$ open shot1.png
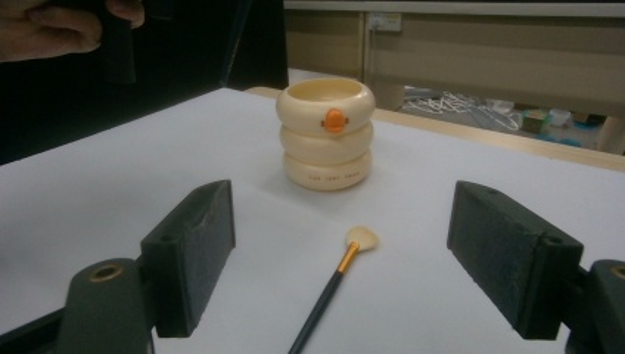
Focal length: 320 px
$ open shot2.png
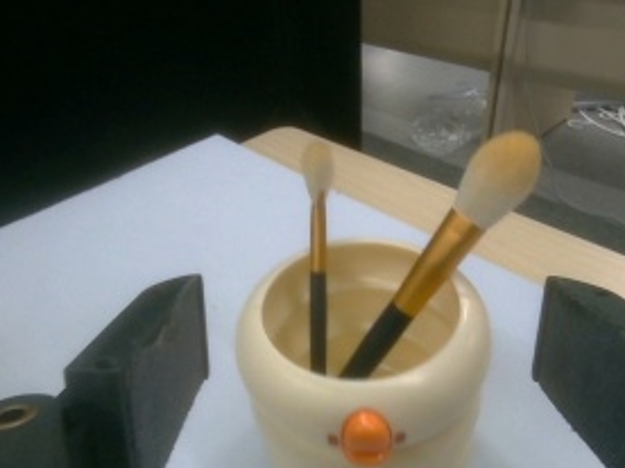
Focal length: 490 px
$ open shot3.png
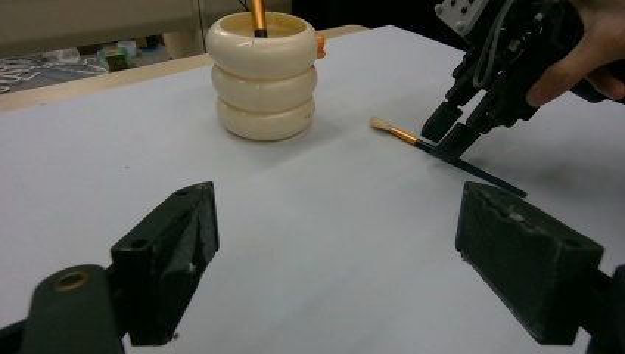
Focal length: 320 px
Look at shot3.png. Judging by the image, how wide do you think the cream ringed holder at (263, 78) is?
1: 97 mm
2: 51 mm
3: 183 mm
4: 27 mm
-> 1
